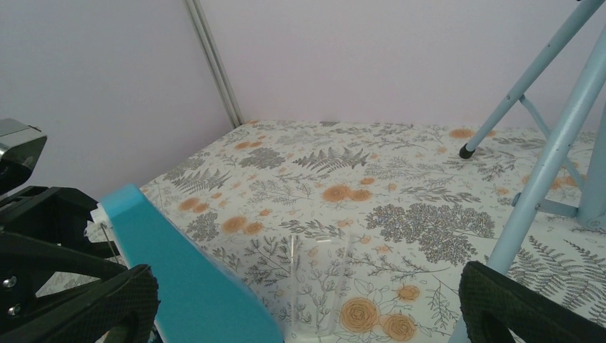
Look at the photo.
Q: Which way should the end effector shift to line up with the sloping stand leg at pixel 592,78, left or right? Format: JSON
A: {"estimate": "right"}
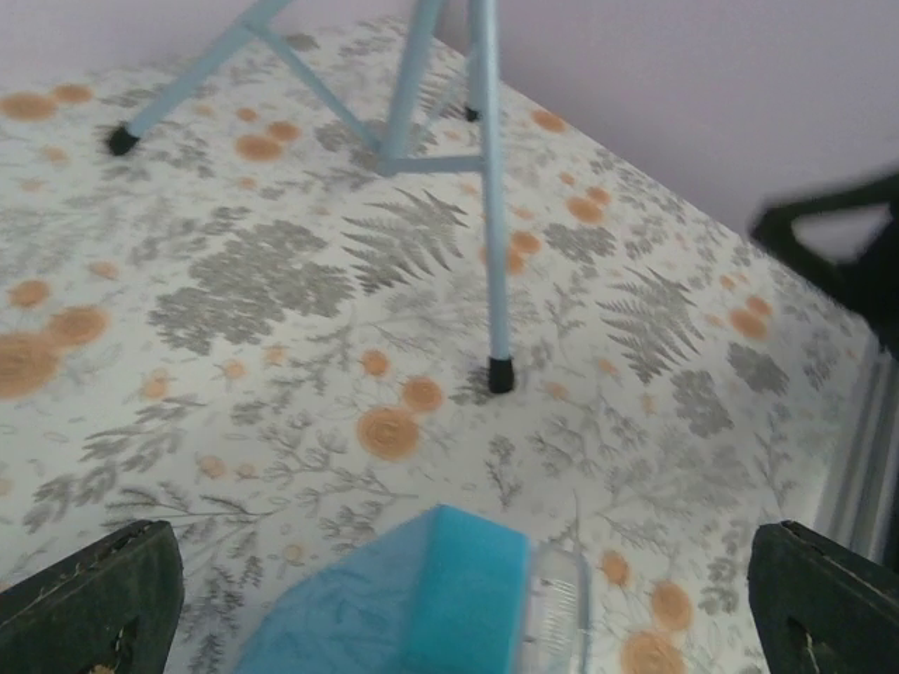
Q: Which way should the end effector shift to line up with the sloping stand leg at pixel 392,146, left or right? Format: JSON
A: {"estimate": "left"}
